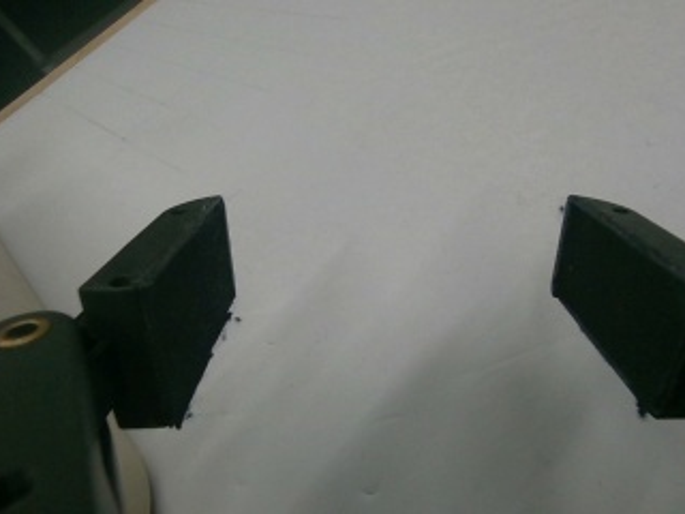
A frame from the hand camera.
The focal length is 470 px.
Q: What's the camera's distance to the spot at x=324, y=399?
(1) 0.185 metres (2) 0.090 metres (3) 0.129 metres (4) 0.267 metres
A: 3
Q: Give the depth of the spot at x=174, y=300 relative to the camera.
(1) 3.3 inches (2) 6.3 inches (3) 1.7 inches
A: 1
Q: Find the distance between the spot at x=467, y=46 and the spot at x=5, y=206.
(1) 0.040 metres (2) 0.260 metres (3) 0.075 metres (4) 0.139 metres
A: 2
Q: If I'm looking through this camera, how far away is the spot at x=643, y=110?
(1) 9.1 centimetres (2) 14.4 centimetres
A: 2
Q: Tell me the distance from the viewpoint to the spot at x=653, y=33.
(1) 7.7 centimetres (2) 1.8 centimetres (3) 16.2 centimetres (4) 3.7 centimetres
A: 3
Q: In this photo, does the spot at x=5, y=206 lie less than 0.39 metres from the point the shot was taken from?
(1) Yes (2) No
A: 1
